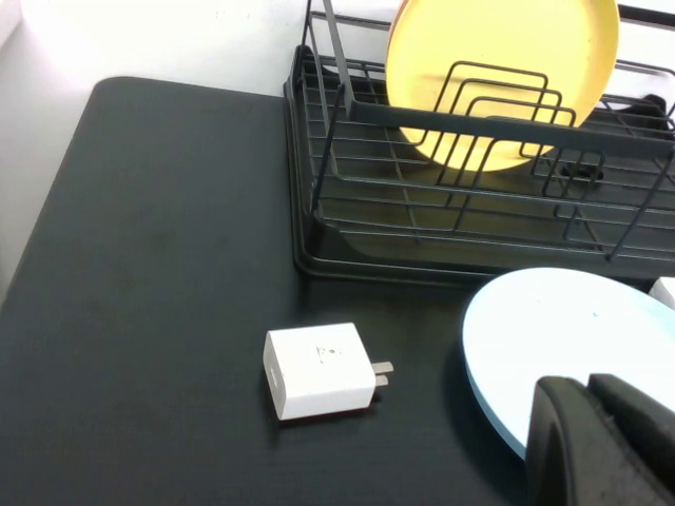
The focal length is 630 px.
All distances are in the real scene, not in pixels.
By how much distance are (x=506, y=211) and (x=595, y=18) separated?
0.17 metres

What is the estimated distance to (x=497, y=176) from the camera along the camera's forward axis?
1.898 ft

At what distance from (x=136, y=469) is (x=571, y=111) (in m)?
0.44

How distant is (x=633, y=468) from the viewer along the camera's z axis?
0.08 m

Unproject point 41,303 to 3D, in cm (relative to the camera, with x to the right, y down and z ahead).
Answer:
(-17.7, 2.5, 39.0)

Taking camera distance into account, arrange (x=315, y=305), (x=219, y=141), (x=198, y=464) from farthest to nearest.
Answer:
(x=219, y=141) → (x=315, y=305) → (x=198, y=464)

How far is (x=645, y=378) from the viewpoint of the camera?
43.4 centimetres

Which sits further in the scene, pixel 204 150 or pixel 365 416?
pixel 204 150

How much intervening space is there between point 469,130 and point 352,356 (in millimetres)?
155

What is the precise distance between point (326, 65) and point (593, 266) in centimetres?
33.5

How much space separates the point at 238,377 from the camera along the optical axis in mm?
371

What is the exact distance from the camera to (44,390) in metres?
0.34

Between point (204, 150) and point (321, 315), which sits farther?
point (204, 150)

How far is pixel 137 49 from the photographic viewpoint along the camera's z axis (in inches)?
24.98

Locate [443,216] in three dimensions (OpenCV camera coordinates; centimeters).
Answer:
(8.8, -3.6, 50.8)

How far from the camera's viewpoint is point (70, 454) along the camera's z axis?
1.033 ft

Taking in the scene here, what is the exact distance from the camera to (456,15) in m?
0.51
